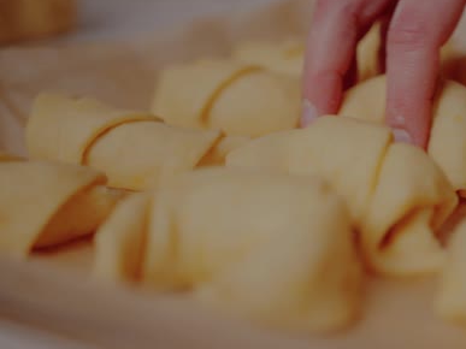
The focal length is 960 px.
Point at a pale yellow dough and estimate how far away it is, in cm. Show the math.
Location: (241, 247)
Edges: (106, 223), (361, 271)
Size in pixels = √((361 − 106)² + (271 − 223)²) = 259 px
Actual size ≈ 8.5 cm
Distance = focal length × actual size / size in pixels = 960 × 8.5 / 259 = 31.5 cm
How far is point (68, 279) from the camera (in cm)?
28.1
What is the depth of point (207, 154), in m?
0.375
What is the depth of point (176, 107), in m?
0.442
